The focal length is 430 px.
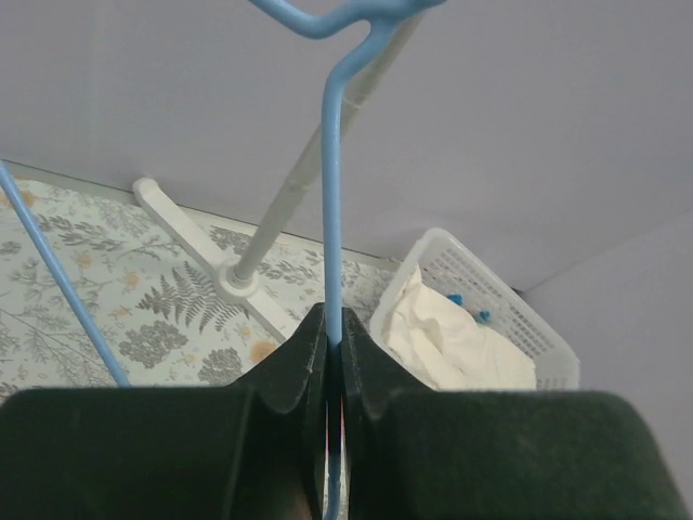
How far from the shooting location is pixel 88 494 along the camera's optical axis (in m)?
0.029

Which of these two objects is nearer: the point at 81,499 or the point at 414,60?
the point at 81,499

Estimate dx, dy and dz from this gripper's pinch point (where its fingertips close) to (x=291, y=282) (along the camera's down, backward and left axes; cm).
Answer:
(0.9, -48.7, 6.8)

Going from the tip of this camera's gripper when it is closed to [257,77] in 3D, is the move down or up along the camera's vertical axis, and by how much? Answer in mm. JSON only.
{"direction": "up", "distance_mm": 219}

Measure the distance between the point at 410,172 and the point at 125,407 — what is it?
58.9cm

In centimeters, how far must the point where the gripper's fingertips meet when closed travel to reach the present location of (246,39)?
37.4

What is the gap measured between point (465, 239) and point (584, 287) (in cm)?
25.4

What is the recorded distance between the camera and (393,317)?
0.597 meters

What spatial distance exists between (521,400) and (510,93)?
532 mm

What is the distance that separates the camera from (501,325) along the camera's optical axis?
73.3cm

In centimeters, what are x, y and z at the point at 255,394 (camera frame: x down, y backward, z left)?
(1.1, -3.4, 0.7)

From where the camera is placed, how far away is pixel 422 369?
594 mm

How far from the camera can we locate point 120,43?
0.418 m

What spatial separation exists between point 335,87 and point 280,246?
564 mm

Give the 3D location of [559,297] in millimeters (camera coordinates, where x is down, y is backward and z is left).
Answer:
(65, -823, -432)

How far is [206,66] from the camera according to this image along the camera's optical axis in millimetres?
444

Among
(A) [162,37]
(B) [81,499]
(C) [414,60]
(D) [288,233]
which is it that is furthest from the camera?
(D) [288,233]

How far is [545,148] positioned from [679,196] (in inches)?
10.33

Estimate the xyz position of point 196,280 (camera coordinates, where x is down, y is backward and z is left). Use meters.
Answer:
(0.021, -0.567, 0.189)

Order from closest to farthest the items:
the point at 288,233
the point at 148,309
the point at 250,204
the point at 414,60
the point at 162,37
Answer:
the point at 162,37
the point at 414,60
the point at 148,309
the point at 250,204
the point at 288,233

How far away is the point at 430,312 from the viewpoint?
2.151 ft

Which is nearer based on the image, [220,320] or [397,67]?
[397,67]

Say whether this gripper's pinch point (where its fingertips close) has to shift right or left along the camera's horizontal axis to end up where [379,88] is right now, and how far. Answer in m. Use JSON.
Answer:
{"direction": "right", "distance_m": 0.048}

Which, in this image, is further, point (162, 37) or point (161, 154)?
point (161, 154)

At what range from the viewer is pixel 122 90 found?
0.463 m

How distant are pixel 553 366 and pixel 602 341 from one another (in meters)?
0.102

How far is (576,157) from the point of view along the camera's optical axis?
0.574 metres
